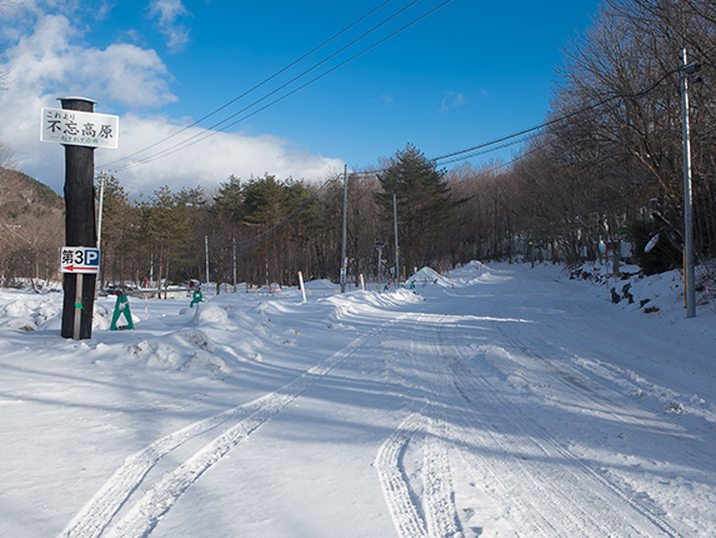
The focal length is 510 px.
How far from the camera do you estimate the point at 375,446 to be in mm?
4708

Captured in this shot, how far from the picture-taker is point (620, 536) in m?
2.94

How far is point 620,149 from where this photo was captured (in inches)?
818

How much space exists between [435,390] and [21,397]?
15.9ft

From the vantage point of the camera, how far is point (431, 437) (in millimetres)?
4866

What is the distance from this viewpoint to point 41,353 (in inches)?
306

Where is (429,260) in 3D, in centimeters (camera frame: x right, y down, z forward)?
(900, -100, 6276)

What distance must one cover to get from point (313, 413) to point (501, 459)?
2.35 meters

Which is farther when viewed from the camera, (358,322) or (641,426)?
(358,322)

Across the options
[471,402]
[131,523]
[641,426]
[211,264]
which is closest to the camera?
[131,523]

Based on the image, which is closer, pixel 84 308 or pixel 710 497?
pixel 710 497

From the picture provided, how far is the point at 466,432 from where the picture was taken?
499cm

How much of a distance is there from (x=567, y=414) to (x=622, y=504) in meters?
2.15

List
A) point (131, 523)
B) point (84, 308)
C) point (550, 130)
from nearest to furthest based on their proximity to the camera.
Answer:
point (131, 523) → point (84, 308) → point (550, 130)

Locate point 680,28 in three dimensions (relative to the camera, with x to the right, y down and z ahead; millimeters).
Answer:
(8049, -6004, 12037)

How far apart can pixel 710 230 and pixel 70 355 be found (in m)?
15.8

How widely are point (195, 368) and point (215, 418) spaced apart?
2.27 meters

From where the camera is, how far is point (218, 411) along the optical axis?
6033 millimetres

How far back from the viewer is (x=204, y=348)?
8.58 metres

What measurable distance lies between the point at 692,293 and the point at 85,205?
13.5m

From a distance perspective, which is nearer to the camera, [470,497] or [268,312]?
[470,497]

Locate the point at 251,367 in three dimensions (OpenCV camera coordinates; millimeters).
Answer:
(-1678, 1578, 8344)

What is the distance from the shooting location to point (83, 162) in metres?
9.68
